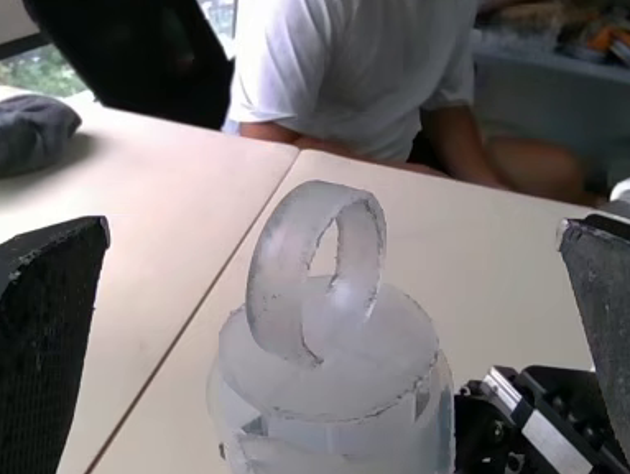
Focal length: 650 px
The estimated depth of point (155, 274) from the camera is forty-six centimetres.
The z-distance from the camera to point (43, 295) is eight centimetres.
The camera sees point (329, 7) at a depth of eighty-seven centimetres.
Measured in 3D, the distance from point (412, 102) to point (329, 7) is twenty-six centimetres.
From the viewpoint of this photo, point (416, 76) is one hundred five centimetres away.
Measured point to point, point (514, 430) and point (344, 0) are eighty-one centimetres apart.
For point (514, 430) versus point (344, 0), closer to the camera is point (514, 430).
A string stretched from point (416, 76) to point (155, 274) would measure seventy-one centimetres.
